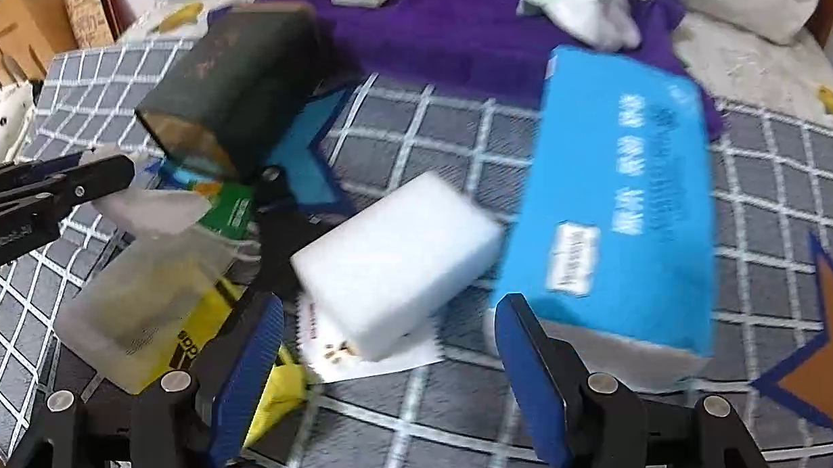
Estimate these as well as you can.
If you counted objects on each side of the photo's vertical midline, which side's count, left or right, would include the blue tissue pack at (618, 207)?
right

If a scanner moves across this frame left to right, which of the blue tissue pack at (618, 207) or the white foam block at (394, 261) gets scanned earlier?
the white foam block

